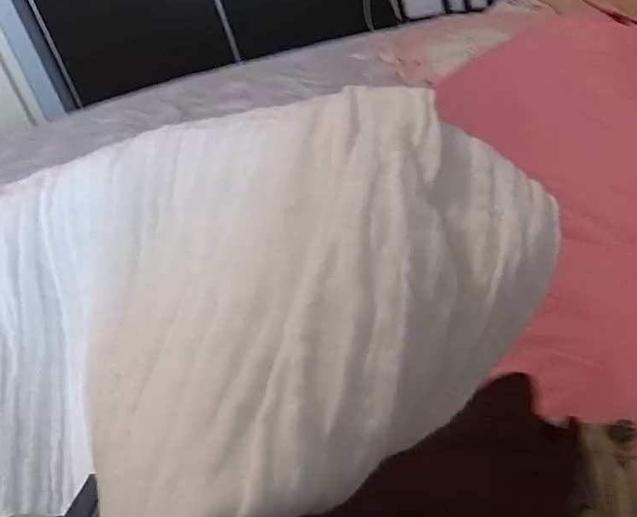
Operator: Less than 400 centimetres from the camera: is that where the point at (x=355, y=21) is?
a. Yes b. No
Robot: a. Yes
